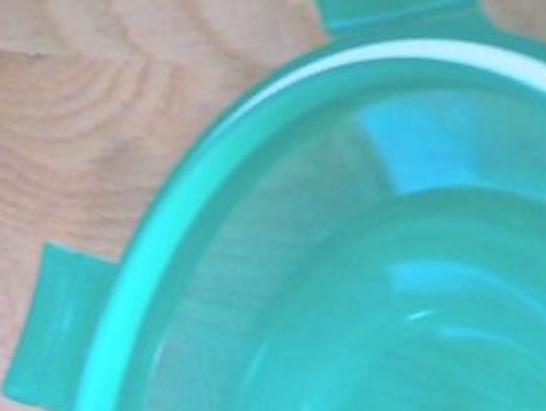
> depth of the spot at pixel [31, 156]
around 31.1 cm
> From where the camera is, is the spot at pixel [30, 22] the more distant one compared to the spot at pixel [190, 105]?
yes
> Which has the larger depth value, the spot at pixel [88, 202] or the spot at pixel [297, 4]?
the spot at pixel [88, 202]
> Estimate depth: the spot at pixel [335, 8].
around 22.8 cm
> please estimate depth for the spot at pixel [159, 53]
around 27.2 cm
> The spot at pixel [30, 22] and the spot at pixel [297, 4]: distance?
around 10.9 cm
